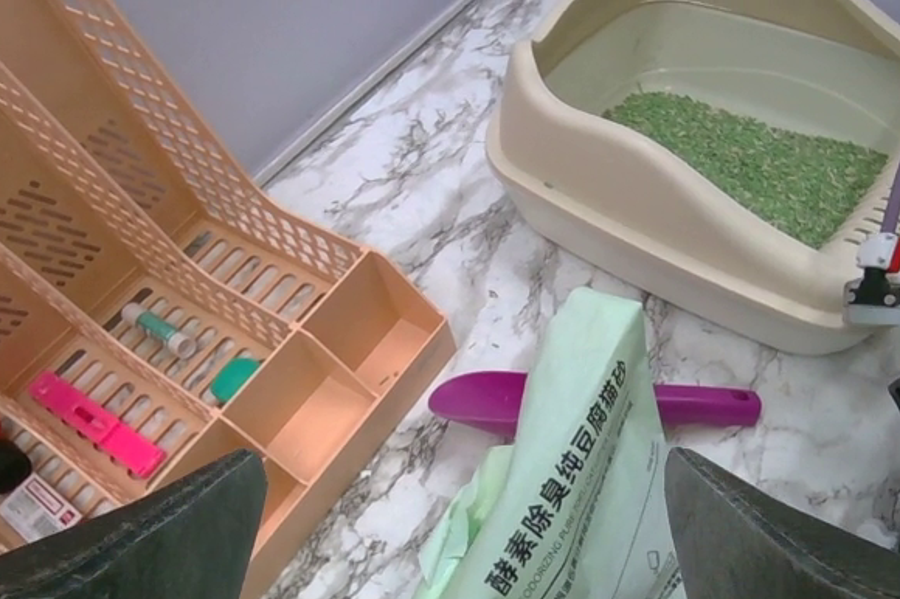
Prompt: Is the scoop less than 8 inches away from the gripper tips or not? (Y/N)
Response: N

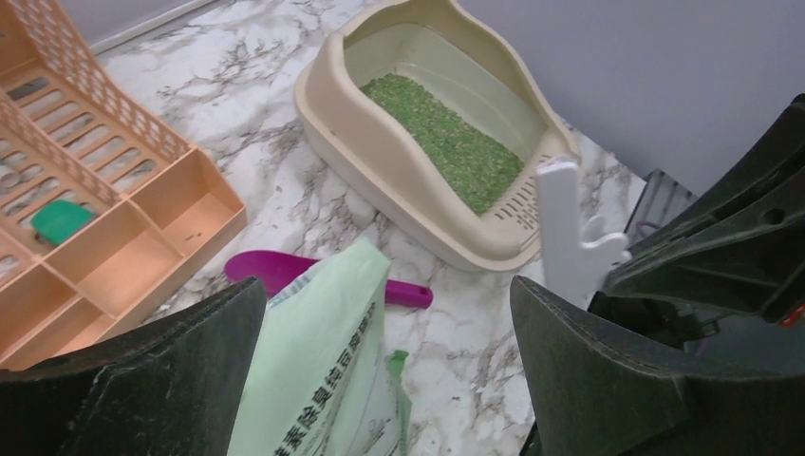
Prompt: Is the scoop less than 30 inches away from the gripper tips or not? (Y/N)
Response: Y

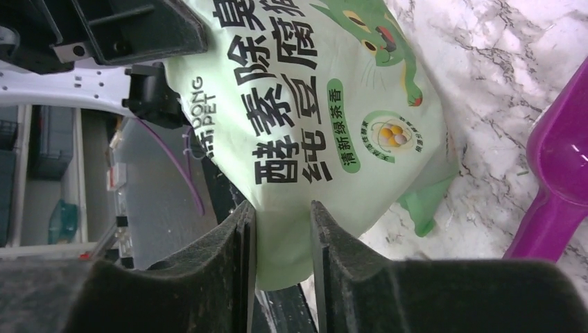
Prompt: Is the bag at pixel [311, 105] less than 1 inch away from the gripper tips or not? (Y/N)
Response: N

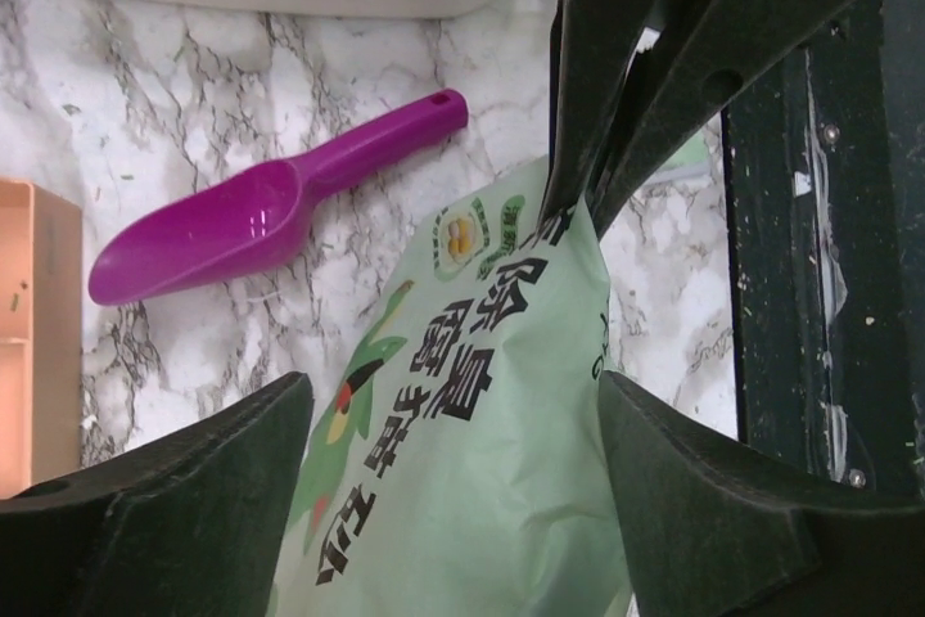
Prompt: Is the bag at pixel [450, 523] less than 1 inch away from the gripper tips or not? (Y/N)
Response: N

